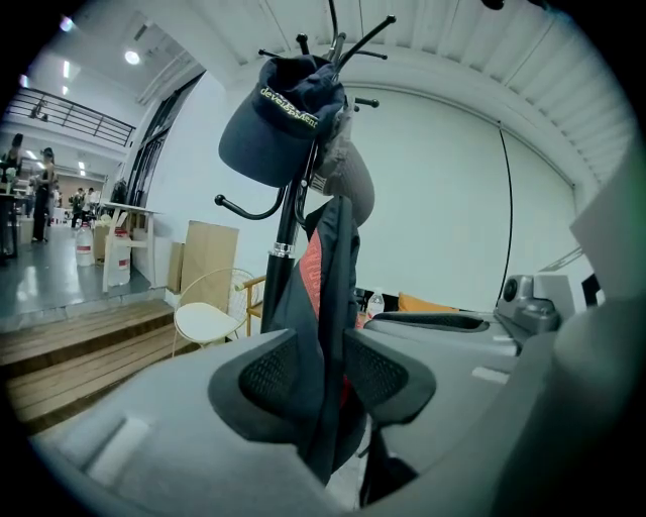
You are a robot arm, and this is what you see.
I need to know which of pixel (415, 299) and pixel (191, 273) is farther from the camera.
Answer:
pixel (191, 273)
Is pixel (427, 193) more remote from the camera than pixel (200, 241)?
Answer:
no
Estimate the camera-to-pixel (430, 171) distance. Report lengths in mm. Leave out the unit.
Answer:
891
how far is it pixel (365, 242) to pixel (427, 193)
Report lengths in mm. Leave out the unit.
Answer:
572
